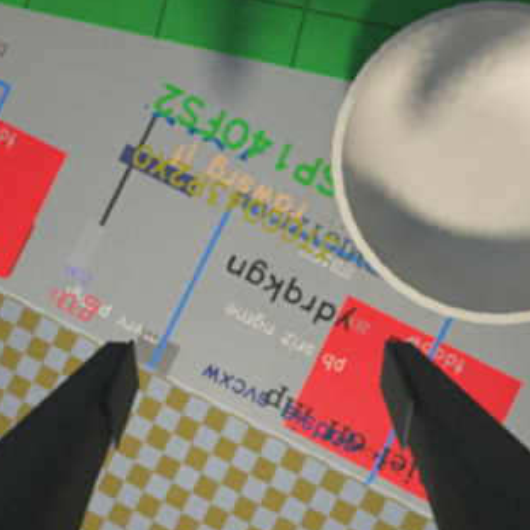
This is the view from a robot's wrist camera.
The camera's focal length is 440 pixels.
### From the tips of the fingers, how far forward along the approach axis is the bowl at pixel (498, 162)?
Around 7.3 cm forward.

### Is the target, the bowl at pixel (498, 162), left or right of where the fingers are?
Should be right.

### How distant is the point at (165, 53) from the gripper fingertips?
I'd put it at 12.7 cm.

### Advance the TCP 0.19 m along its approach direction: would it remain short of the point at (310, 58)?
no

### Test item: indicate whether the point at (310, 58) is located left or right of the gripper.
The point at (310, 58)? right.

